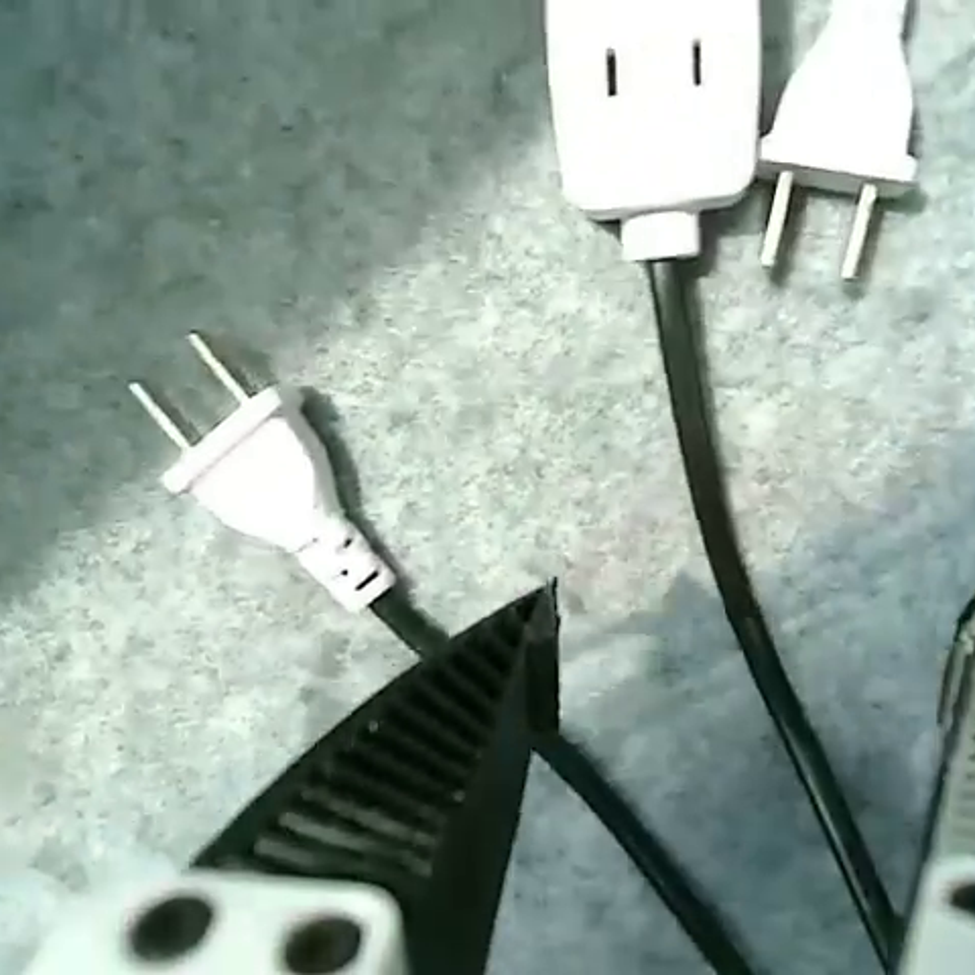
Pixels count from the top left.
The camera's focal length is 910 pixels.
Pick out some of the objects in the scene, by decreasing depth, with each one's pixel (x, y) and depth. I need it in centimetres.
1. black power cord: [671, 882]; 16.2 cm
2. white power plug: [265, 472]; 15.1 cm
3. black power cord: [681, 340]; 14.5 cm
4. white power plug: [843, 120]; 13.3 cm
5. white power plug: [657, 104]; 12.6 cm

